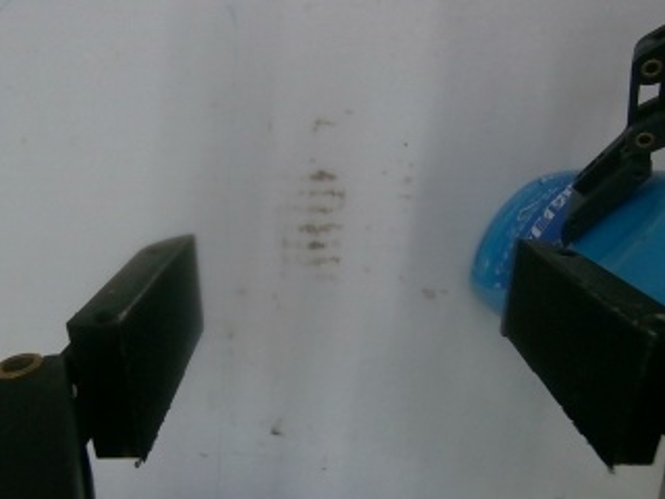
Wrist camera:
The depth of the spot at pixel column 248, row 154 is 291 mm.
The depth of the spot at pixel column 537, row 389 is 299 mm.
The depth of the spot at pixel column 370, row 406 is 306 mm.
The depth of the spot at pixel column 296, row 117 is 287 mm.
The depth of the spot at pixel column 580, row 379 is 82 mm.
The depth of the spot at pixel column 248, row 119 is 288 mm.
